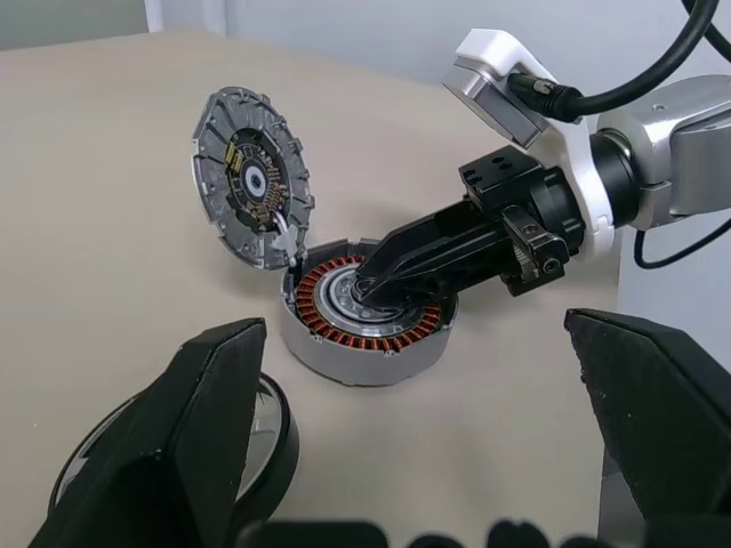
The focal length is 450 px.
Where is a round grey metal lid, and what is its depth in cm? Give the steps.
Position in the image: (249, 171)
Opposite edges: (229, 87), (275, 269)
Apparent size = sqrt((275 - 229)**2 + (269 - 87)**2) = 188 px
Real size ~ 8.5 cm
Depth = focal length * real size / apparent size = 450 * 8.5 / 188 = 20.3 cm
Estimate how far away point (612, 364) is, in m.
0.086
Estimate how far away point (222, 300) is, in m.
0.235
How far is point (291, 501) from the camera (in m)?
0.159
